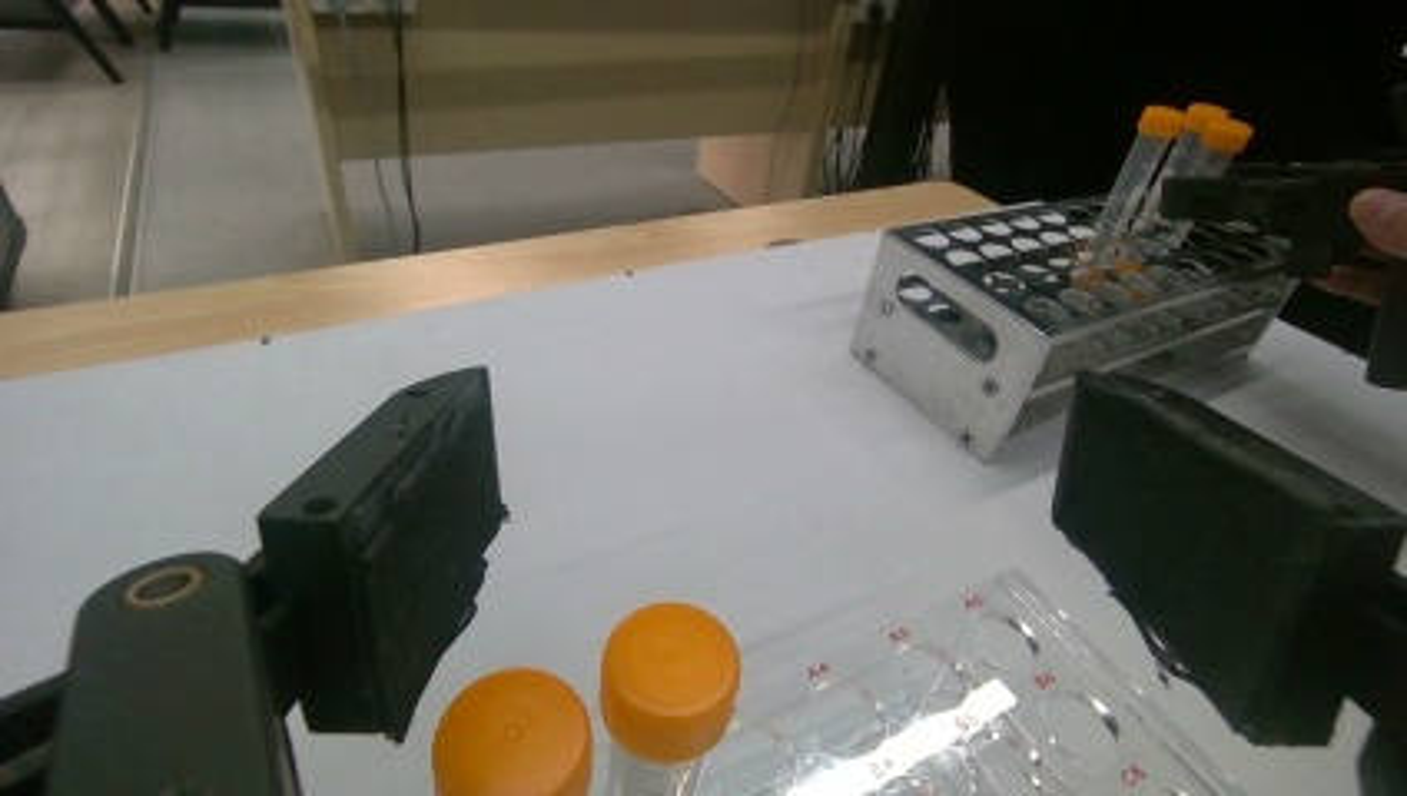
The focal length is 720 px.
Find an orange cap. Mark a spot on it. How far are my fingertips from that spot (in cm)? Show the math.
Where the fingertips would meet: at (766, 410), depth ≈ 11.2 cm
Orange cap: at (516, 721), depth ≈ 9.6 cm
Ahead = object depth - fingertip depth = 9.6 - 11.2 = -1.6 cm
Right of the fingertips ≈ -3.5 cm
Down from the fingertips ≈ 4.1 cm
Distance = sqrt(ahead^2 + right^2 + down^2) = sqrt((-1.6)^2 + (-3.5)^2 + 4.1^2) = 5.6 cm
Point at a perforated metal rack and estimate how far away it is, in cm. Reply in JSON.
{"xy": [983, 323], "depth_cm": 34.0}
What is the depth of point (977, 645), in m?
0.174
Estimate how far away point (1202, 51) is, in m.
1.039
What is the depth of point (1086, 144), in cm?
124.1
